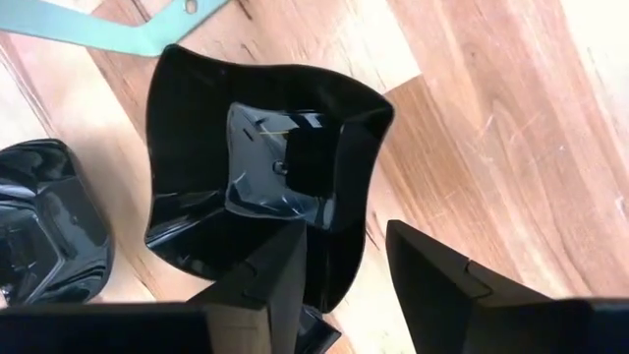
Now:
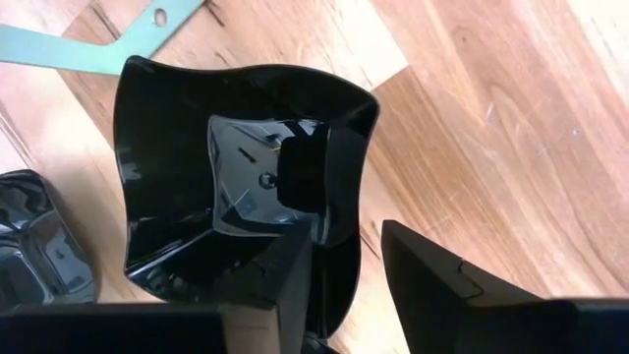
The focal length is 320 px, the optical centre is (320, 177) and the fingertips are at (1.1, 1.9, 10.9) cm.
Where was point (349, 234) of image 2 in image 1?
[353, 221]
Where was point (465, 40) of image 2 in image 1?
[473, 56]
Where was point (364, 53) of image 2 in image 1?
[381, 58]
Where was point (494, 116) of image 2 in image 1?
[493, 127]
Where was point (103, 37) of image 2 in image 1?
[133, 19]
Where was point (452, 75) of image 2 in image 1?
[459, 86]
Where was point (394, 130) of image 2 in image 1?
[402, 131]
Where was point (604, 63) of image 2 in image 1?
[594, 88]
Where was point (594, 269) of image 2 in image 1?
[565, 270]
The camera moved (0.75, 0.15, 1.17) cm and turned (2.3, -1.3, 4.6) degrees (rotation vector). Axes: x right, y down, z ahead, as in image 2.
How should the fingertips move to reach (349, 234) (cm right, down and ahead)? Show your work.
Same point in image 1: (353, 221)
Lens distortion: small
Without the rotation = (353, 221) rotated by (-2.3, 1.3, -4.6) degrees = (365, 231)
Parallax in x = 365 - 349 = 16 px
Pixels from centre = 365 - 320 = 45 px
Depth = (focal length · move right - pixels from centre · move ahead) / parallax = (320 · 0.75 - 45 · 1.17) / 16 = (240 - 52.65) / 16 = 187.35 / 16 = 11.7 cm
Right of the camera = (x - centre x) · depth / focal length = (349 - 320) · 11.7 / 320 = 1.1 cm
Down from the camera = (y - centre y) · depth / focal length = (234 - 177) · 11.7 / 320 = 2.1 cm
Offset = (right, down, depth) - fingertips = (1.1, 2.1, 11.7) - (1.1, 1.9, 10.9) = (0.0, 0.2, 0.8) cm
Between the fingers? maybe
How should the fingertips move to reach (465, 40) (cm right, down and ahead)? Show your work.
Same point in image 1: (473, 56)
Lens distortion: small
Without the rotation = (473, 56) rotated by (-2.3, 1.3, -4.6) degrees = (470, 57)
Parallax in y = 57 - 40 = 17 px
Pixels from centre = 57 - 177 = -120 px
Depth = (focal length · move down - pixels from centre · move ahead) / parallax = (320 · 0.15 - (-120) · 1.17) / 17 = (48 - (-140.4)) / 17 = 188.4 / 17 = 11.1 cm
Right of the camera = (x - centre x) · depth / focal length = (465 - 320) · 11.1 / 320 = 5.0 cm
Down from the camera = (y - centre y) · depth / focal length = (40 - 177) · 11.1 / 320 = -4.8 cm
Offset = (right, down, depth) - fingertips = (5.0, -4.8, 11.1) - (1.1, 1.9, 10.9) = (3.9, -6.7, 0.2) cm
Between the fingers? no
